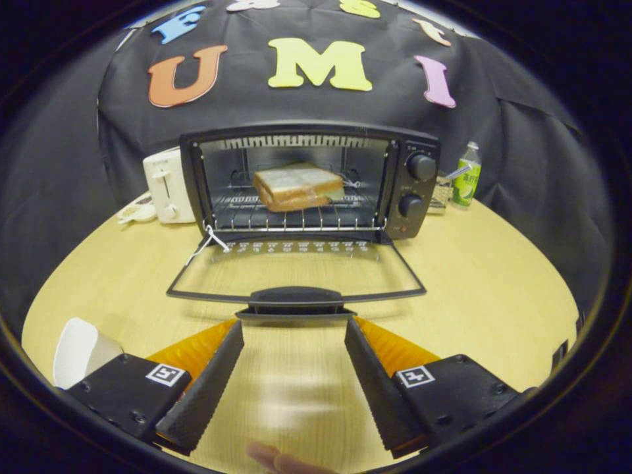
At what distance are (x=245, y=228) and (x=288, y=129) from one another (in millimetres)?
170

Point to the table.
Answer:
(496, 289)

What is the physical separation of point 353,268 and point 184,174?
266mm

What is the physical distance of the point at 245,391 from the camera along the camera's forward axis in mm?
124

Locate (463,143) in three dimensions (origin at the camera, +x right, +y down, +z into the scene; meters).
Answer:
(0.617, -0.444, 0.654)

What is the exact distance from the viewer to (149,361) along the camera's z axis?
0.188 ft

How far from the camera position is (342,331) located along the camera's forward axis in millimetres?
191

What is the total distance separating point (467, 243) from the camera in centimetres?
33.7

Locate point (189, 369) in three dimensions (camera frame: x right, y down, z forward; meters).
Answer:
(-0.058, 0.071, 0.069)

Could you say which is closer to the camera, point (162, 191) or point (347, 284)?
point (347, 284)

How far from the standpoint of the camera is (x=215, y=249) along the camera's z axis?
0.312m

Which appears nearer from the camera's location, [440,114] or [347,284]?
[347,284]

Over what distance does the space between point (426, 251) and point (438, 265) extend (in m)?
0.040

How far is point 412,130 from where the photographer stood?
2.037ft

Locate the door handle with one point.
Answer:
(295, 297)

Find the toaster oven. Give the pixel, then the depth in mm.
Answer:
(412,191), 263 mm

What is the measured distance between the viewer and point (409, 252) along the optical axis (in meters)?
0.313

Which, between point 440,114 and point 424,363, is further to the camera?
point 440,114

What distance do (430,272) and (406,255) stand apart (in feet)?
0.163

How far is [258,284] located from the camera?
0.242 m
